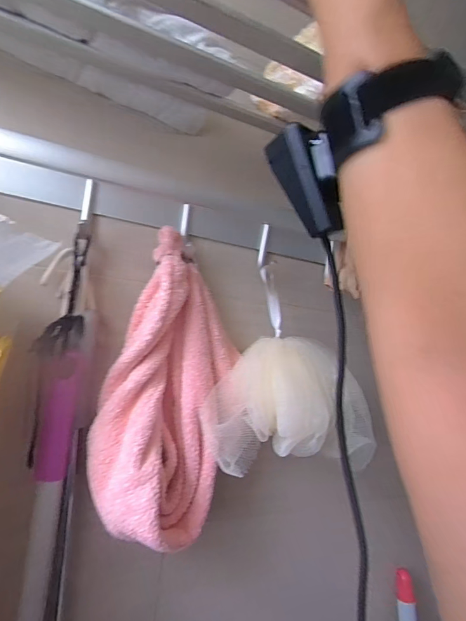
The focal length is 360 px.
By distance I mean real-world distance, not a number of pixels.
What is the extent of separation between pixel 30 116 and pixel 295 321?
0.388m

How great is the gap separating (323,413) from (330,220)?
0.738ft

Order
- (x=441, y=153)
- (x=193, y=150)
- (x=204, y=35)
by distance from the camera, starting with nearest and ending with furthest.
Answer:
(x=441, y=153) < (x=204, y=35) < (x=193, y=150)

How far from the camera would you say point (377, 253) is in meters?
0.180

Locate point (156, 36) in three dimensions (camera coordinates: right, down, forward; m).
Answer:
(-0.064, -0.230, 0.305)

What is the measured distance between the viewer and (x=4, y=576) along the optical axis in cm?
39.8

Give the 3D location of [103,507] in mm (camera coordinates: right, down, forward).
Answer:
(-123, 187, 345)

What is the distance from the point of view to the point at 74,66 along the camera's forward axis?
1.164ft

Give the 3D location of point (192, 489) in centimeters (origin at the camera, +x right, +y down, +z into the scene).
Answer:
(-4.4, 19.0, 38.6)

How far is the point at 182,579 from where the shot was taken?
1.567 ft

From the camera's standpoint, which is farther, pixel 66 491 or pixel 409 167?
pixel 66 491

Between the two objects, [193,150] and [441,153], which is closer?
[441,153]

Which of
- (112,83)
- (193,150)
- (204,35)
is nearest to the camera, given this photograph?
(204,35)

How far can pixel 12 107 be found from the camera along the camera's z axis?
0.373 m

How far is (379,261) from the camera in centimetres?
18.0

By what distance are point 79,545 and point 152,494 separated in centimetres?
21.5

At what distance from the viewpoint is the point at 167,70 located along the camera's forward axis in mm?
343

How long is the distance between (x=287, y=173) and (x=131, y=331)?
23.8 centimetres

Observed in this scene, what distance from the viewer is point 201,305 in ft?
1.348

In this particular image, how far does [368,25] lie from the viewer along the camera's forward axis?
0.551ft

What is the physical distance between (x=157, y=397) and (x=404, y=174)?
300 mm

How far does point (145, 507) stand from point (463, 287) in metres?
0.307

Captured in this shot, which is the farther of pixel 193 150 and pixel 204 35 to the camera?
pixel 193 150
